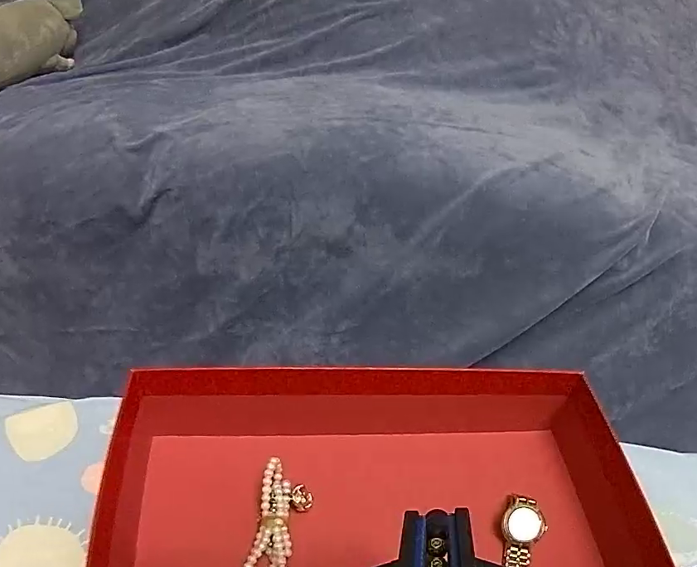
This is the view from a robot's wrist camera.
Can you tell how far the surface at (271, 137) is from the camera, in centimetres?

about 64.9 cm

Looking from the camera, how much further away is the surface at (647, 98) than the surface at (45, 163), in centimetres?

about 28.7 cm

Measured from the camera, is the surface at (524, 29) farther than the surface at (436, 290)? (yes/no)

yes

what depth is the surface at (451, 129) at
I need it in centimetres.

about 70.2 cm

